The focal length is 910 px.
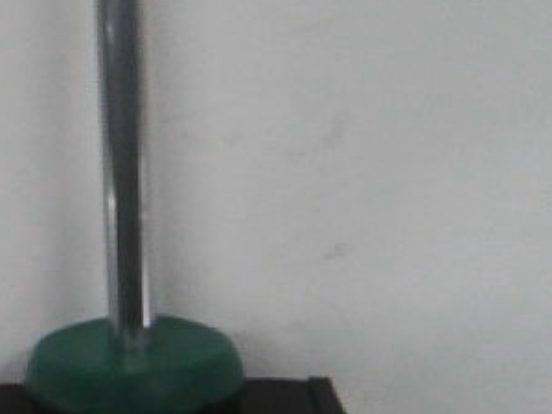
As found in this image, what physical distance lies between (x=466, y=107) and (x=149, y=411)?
0.06m

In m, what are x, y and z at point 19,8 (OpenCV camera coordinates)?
(-0.033, -0.026, 0.115)

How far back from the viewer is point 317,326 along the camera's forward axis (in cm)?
13.3

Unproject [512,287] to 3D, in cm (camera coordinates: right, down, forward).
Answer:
(3.3, 1.2, 13.7)

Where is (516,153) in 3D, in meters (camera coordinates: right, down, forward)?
(0.033, -0.007, 0.134)

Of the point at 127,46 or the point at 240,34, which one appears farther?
the point at 240,34

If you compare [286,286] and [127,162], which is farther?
[286,286]

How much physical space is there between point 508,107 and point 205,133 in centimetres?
4.2

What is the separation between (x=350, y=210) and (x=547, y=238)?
0.03 meters

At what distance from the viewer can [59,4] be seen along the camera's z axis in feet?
0.38

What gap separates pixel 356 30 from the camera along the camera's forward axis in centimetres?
12.6

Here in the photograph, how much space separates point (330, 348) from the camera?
0.13 m

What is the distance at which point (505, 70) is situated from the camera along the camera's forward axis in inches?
5.16

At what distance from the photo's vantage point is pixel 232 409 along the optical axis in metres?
0.10

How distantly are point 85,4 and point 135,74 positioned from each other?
0.02 m

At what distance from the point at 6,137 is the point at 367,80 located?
50mm

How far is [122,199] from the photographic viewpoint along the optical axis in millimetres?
106

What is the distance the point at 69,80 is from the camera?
11.7 cm

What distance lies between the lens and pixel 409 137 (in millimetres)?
131

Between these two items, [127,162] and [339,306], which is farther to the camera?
[339,306]
